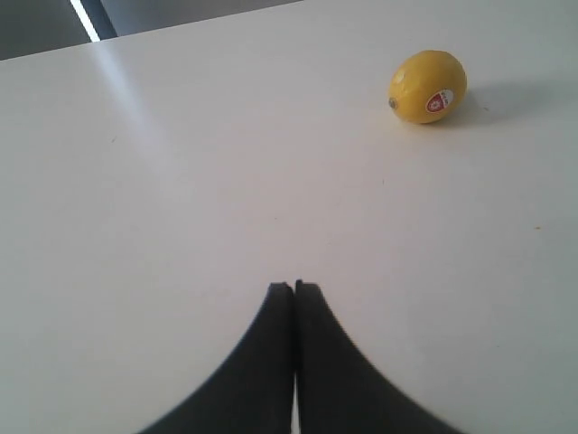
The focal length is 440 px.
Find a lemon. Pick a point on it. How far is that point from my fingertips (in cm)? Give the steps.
Where the fingertips would meet: at (293, 315), depth ~ 12.0 cm
Lemon: at (428, 85), depth ~ 34.3 cm
Ahead = object depth - fingertip depth = 34.3 - 12.0 = 22.3 cm
Right of the fingertips ~ 10.6 cm
Down from the fingertips ~ -11.8 cm
Total distance = sqrt(ahead**2 + right**2 + down**2) = sqrt(22.3**2 + 10.6**2 + (-11.8)**2) = 27.4 cm
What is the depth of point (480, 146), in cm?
34.7
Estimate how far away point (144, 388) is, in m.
0.244
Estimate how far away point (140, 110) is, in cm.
50.6
